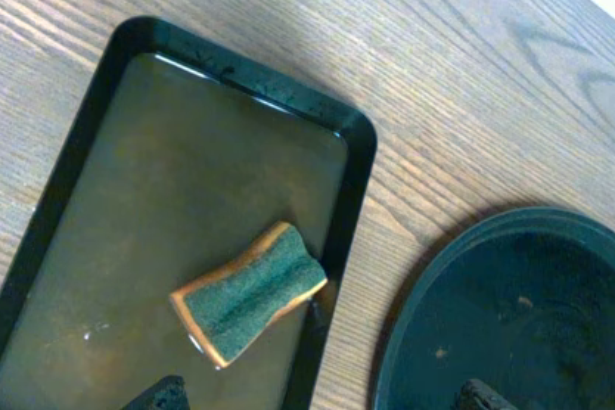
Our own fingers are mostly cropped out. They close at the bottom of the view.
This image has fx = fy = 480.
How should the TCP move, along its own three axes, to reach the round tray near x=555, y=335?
0.209 metres to the right, 0.198 metres down, 0.274 metres forward
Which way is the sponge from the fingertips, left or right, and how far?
0.046 metres to the left
